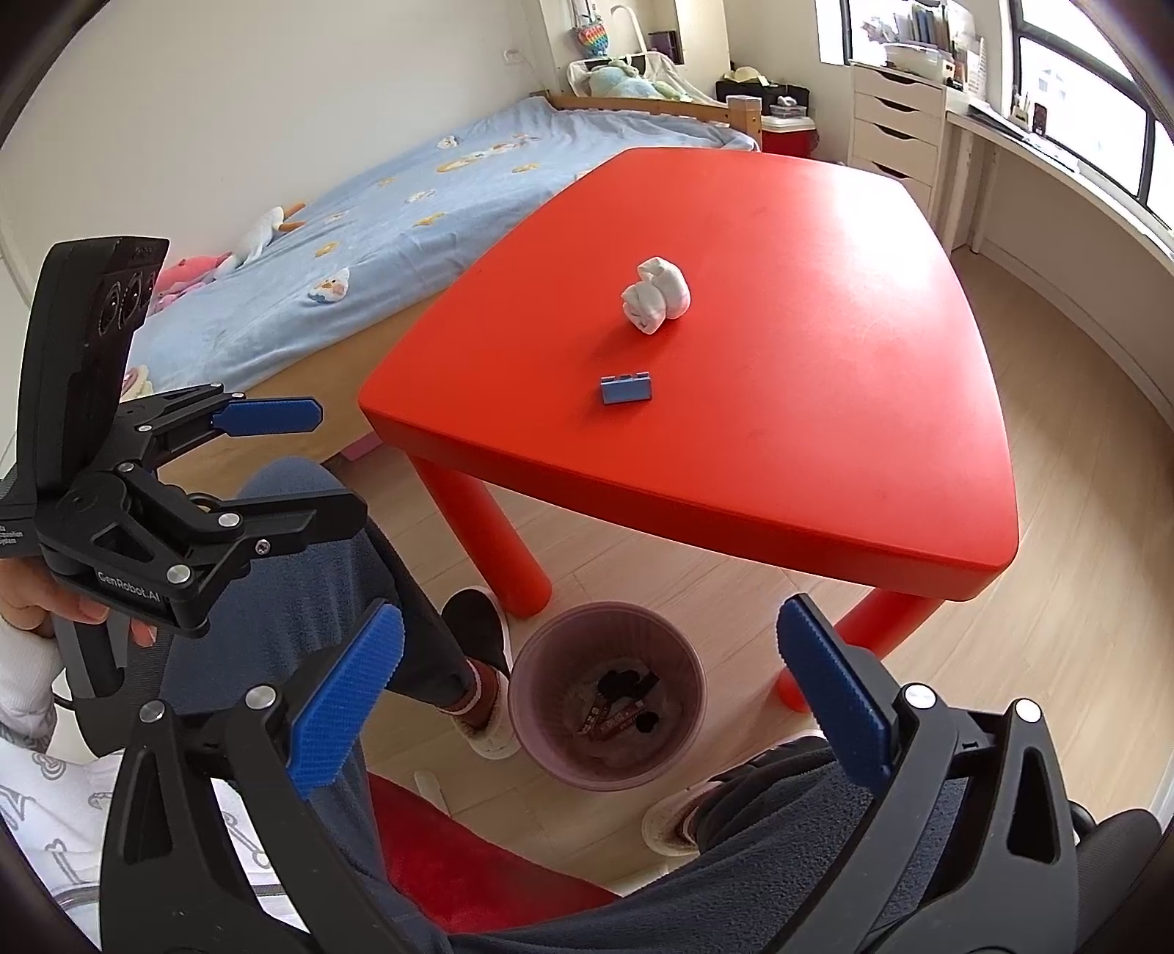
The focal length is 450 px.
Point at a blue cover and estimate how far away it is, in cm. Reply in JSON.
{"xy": [412, 191], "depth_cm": 101.6}
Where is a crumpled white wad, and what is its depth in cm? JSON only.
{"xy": [655, 296], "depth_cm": 30.9}
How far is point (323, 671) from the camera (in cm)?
7.5
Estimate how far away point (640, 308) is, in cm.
31.6
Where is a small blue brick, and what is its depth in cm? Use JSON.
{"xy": [626, 387], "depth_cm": 28.5}
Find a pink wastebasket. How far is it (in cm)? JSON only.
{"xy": [518, 694], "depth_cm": 44.9}
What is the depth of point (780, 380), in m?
0.28
